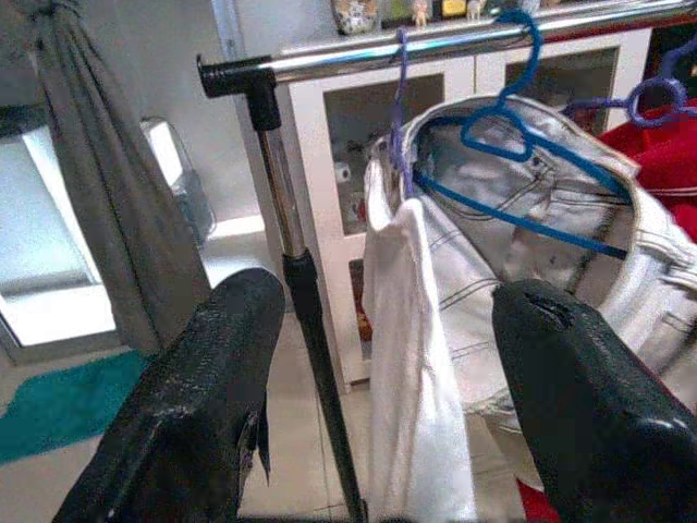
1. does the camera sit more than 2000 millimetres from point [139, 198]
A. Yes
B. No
B. No
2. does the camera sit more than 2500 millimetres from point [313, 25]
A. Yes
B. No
B. No
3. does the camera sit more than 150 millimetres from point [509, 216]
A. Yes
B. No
A. Yes
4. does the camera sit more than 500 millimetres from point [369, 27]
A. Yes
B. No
A. Yes
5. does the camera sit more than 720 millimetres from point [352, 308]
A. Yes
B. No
A. Yes
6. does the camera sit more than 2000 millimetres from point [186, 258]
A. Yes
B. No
B. No
